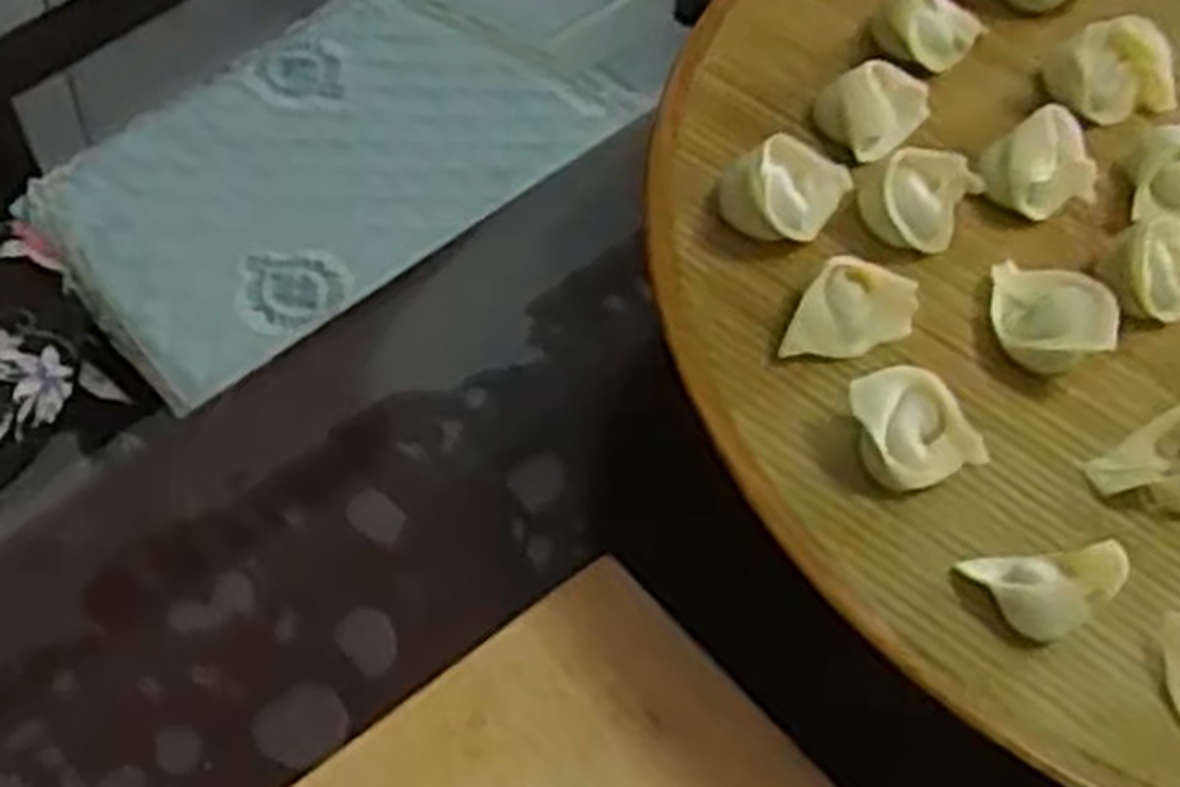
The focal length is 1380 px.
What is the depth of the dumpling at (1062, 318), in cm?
45.6
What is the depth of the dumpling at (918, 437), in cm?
42.8
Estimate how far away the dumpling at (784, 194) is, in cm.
48.2
